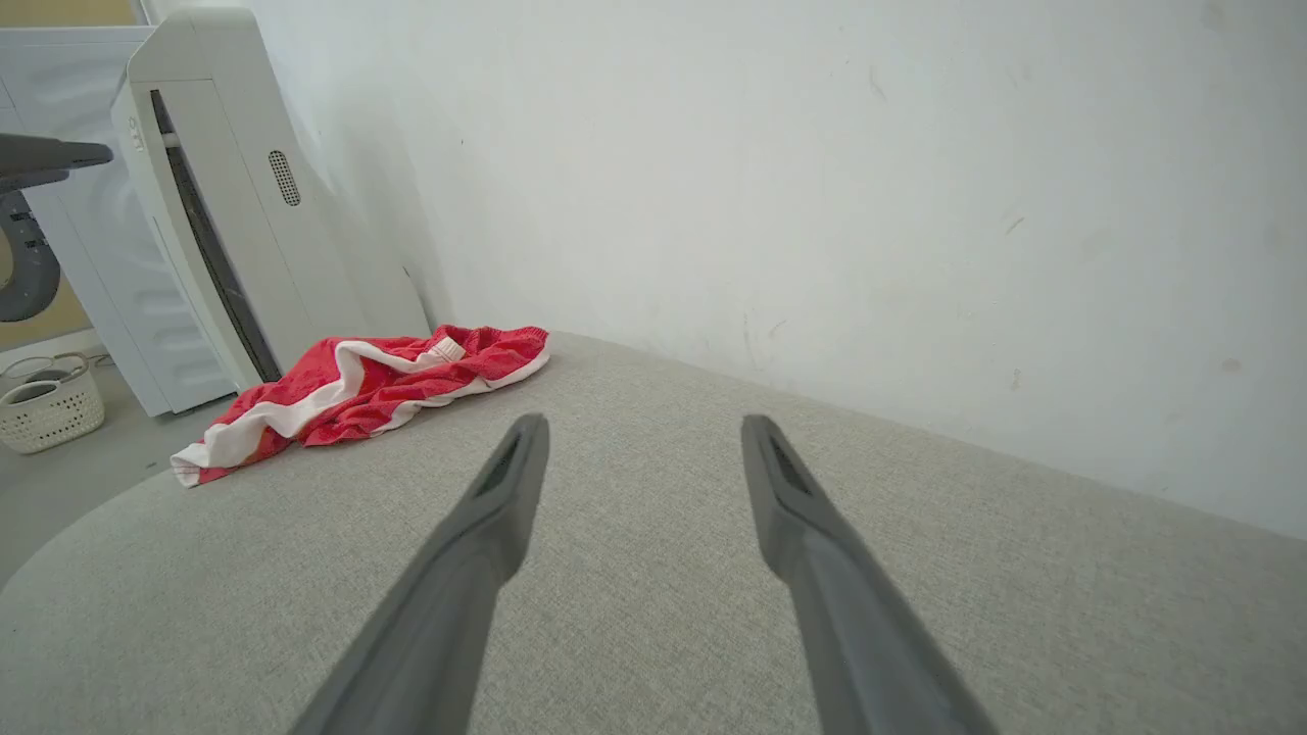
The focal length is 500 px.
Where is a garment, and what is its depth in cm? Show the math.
Position in the image: (389, 384)
Endpoints: (343, 338), (370, 437)
Size in pixels = √((370 − 343)² + (437 − 338)²) = 103 px
Actual size ≈ 8.2 cm
Distance = focal length × actual size / size in pixels = 500 × 8.2 / 103 = 39.8 cm
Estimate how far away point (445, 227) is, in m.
0.935
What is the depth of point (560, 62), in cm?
59.9
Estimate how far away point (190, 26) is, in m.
0.651
